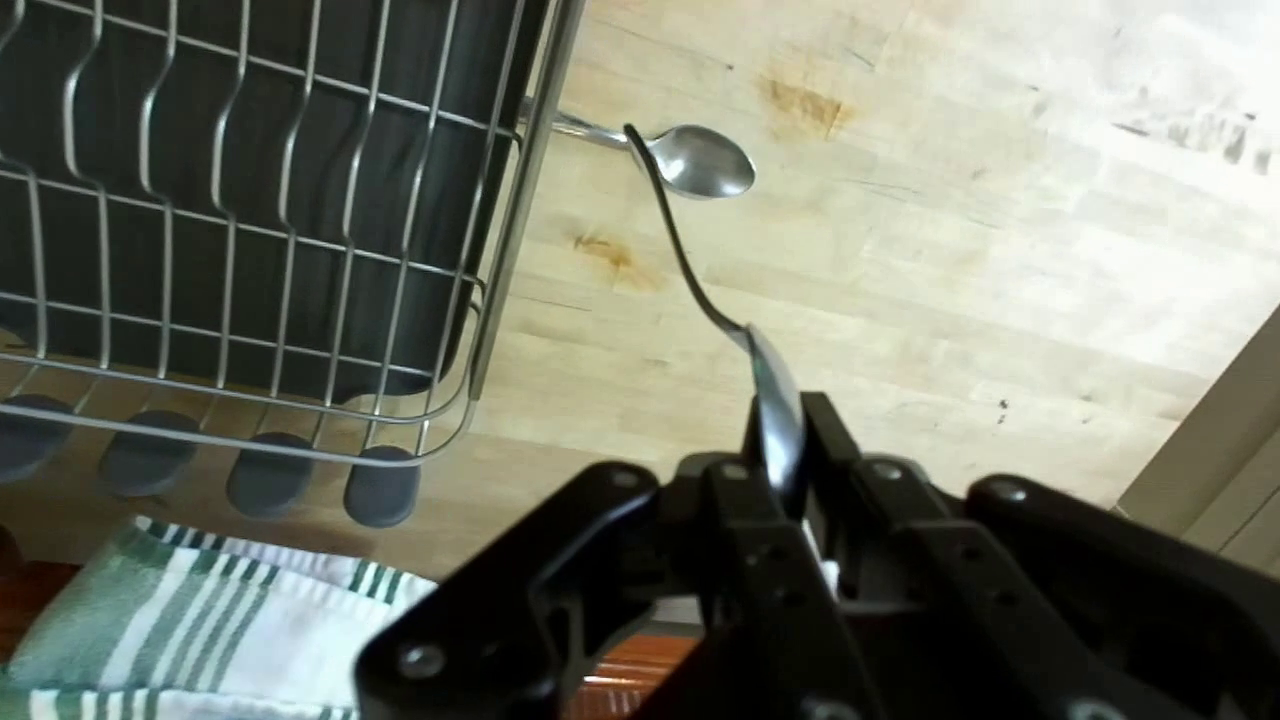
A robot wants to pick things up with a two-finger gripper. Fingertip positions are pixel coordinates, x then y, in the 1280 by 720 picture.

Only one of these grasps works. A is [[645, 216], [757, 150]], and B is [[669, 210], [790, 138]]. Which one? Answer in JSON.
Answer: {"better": "A", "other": "finger_hits_object"}

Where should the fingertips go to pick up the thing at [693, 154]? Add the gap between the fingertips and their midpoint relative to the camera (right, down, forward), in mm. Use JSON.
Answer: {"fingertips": [[644, 220], [756, 143]], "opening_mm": 87, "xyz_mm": [35, -117, 478]}

